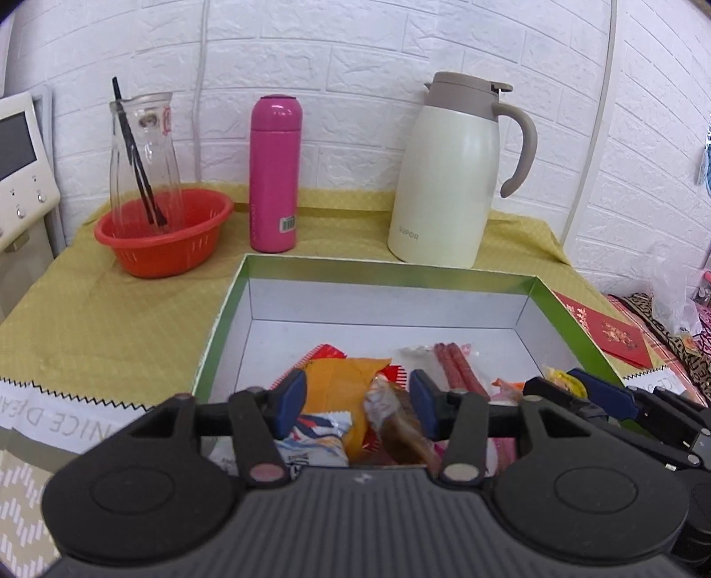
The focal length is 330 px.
Input: Quick sanity check: the white jug at <449, 178> more than 19 cm out from the camera?
Output: yes
Input: What's the as-the-crow-flies distance from the orange bag at <342, 378> to the box at <387, 269>?
Output: 11.1 cm
Input: How far is the pink flask at <276, 174> from where the picture was taken?
Output: 37.0 cm
Input: Give the depth of the box at <387, 269> relative to the camera.
Output: 28.3 cm
Input: Work out whether the brown packet at <400, 423> or the orange bag at <342, 378> is the more distant one.
Output: the orange bag
Input: Measure how far the brown packet at <400, 423> and the spot at <188, 313> are from each other.
Output: 23.5 cm
Input: need distance the pink flask at <276, 174> to the white jug at <449, 178>
Output: 21.0 cm
